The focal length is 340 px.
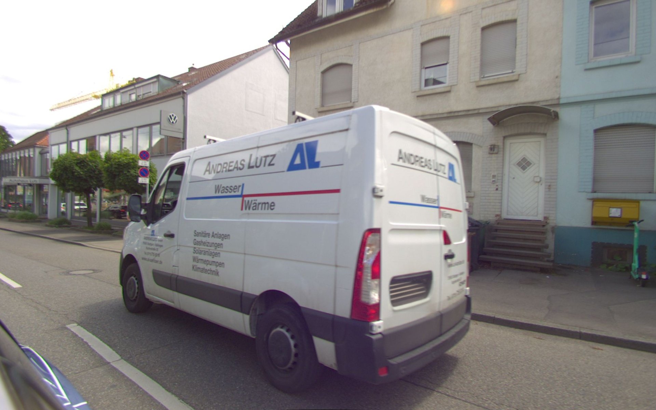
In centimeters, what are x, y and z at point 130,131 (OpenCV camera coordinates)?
(-1271, -467, 2247)

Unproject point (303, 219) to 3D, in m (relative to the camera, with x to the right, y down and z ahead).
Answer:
(-0.14, 0.12, 2.61)

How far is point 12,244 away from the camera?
41.7 feet

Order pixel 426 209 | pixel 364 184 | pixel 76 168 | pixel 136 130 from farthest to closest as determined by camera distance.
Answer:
pixel 136 130 → pixel 76 168 → pixel 364 184 → pixel 426 209

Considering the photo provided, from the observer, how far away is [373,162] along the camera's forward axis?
2.32 metres

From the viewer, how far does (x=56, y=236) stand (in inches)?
596

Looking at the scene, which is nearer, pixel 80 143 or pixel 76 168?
pixel 76 168

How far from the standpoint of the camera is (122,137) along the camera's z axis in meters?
25.3

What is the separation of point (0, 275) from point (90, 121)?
2186 cm

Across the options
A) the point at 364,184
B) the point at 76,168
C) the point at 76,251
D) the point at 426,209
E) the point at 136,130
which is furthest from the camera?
the point at 136,130

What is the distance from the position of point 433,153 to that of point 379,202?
0.45 m

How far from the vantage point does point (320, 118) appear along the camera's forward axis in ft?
9.13

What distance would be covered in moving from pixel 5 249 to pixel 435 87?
1441 cm

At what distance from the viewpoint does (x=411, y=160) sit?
7.06 feet

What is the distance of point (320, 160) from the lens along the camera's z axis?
2680 millimetres

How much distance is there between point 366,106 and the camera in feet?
8.15

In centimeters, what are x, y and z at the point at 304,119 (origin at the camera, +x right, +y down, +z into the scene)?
(-16, -70, 293)

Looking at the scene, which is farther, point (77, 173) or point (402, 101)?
point (77, 173)

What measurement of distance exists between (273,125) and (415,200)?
1670 millimetres

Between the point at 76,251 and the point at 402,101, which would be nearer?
the point at 402,101

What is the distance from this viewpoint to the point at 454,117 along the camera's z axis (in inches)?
79.7

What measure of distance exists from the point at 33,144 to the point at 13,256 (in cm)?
2939

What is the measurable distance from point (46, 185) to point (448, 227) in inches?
1607
